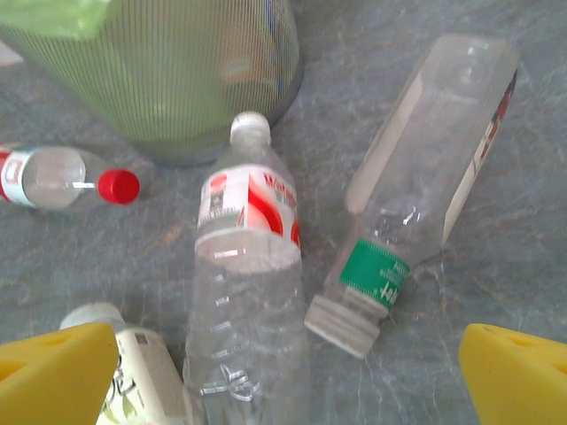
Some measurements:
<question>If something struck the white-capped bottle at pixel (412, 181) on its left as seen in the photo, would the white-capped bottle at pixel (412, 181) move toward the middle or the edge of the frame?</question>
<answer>the edge</answer>
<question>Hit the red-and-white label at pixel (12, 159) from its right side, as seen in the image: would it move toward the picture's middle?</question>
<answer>no</answer>
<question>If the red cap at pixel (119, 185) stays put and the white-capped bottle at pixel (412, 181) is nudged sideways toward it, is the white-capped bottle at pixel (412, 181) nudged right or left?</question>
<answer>left</answer>
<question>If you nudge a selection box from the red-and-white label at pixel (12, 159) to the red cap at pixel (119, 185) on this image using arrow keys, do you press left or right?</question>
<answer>right</answer>
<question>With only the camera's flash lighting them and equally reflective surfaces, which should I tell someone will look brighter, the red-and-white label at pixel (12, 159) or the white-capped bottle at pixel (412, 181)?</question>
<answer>the white-capped bottle</answer>
